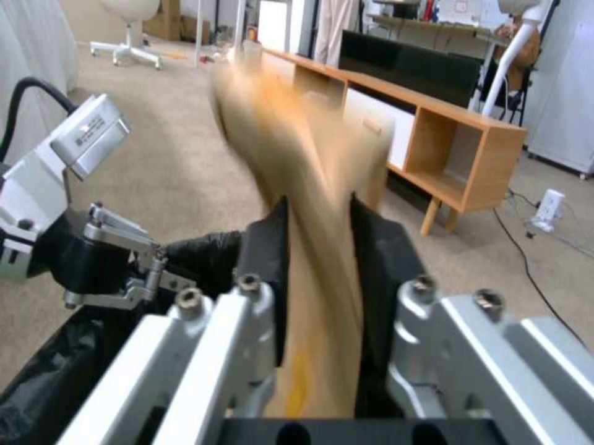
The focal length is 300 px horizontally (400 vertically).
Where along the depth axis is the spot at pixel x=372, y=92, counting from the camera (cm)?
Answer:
148.2cm
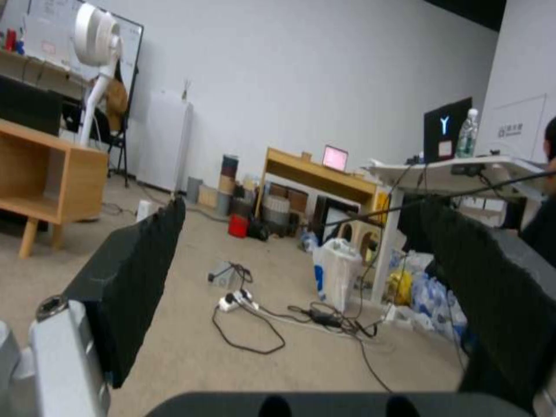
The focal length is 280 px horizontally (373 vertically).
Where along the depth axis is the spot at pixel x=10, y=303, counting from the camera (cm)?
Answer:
90.0cm
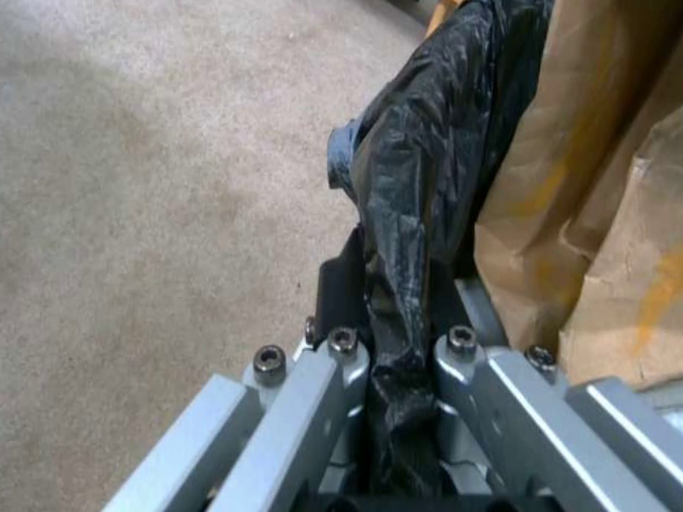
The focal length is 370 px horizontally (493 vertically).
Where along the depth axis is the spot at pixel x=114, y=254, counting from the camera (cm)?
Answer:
49.6cm
